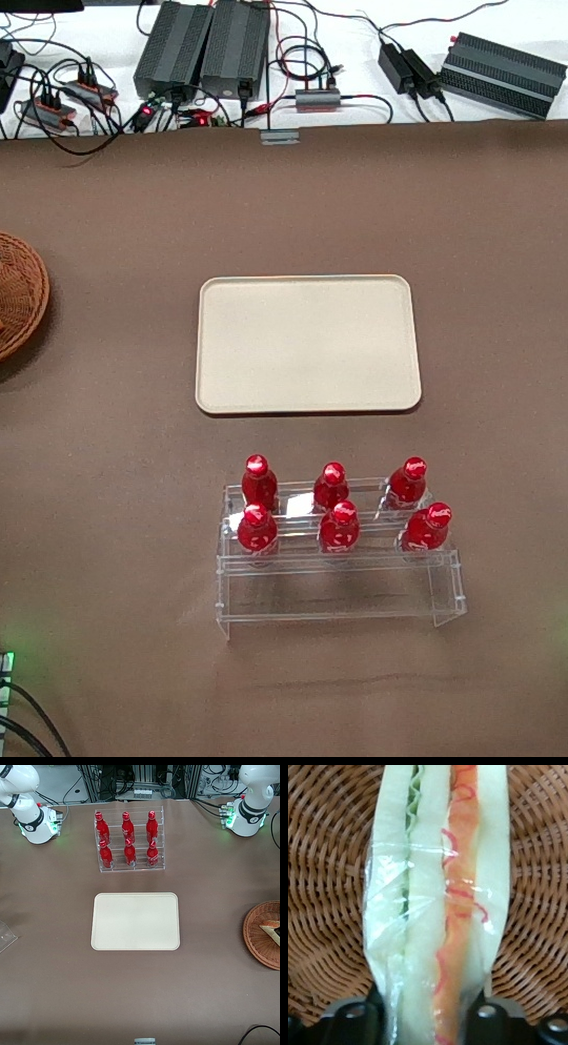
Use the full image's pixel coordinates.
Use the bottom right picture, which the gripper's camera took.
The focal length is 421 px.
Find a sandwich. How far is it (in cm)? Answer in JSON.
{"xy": [438, 906], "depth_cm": 13.6}
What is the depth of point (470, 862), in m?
0.144
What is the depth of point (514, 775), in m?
0.205
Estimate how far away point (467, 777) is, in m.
0.159
